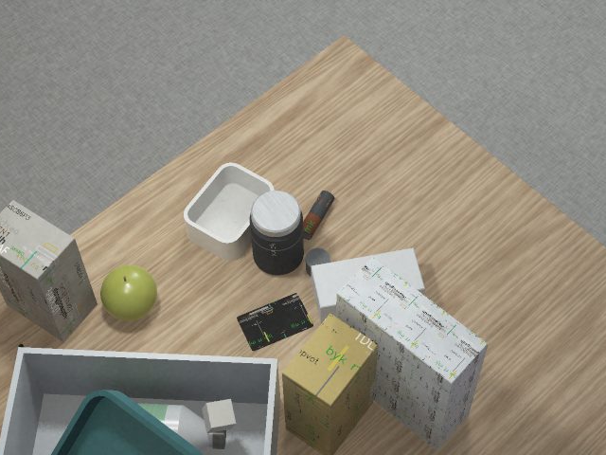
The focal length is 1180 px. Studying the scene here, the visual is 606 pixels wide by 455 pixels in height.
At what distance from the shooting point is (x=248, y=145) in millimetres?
1663

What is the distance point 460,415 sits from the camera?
140.7 cm

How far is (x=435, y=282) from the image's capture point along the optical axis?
154.5 centimetres

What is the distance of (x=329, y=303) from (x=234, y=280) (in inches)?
5.66

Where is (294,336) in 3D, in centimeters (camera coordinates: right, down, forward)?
(-1.0, 13.9, 150.6)

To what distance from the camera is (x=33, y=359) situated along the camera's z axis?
1382 mm

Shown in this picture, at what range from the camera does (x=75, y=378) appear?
55.97 inches

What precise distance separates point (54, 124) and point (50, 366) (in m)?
1.557

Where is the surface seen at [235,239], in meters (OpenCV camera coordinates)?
(-0.088, 0.015, 1.530)

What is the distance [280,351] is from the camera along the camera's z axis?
4.908 ft

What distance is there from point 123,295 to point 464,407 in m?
0.440

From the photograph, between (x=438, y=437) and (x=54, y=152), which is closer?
(x=438, y=437)

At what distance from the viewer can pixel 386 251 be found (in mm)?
1570

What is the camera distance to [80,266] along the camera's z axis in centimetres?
143.9

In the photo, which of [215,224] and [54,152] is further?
[54,152]

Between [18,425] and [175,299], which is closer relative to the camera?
[18,425]

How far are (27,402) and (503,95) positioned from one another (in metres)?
1.789
